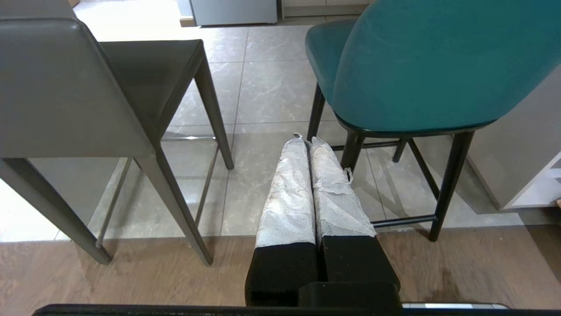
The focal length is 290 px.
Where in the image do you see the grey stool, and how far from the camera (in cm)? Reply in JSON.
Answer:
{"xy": [65, 87], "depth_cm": 43.1}

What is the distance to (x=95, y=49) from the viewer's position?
39.1 centimetres

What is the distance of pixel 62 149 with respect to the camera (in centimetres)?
54.7

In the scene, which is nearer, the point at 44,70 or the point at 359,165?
the point at 44,70

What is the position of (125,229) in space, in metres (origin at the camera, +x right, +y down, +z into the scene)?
(-0.584, 0.247, 1.063)

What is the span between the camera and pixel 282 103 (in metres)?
1.543

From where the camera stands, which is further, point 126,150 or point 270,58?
point 270,58

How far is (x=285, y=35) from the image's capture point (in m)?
2.055

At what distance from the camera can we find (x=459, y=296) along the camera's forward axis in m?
0.879

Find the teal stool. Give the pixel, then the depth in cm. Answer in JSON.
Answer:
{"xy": [420, 66], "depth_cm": 42.7}

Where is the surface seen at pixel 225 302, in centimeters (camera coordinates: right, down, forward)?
(-17.7, 43.7, 89.7)

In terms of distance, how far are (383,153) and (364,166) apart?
0.398 feet

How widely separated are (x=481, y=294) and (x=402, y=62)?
846mm

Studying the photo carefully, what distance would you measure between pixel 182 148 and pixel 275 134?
17.49 inches

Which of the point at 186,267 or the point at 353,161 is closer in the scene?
the point at 353,161

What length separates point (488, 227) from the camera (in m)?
1.026

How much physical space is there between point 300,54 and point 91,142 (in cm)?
159.1

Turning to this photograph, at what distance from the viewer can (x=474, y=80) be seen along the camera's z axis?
1.522 ft

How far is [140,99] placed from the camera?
61.1 cm
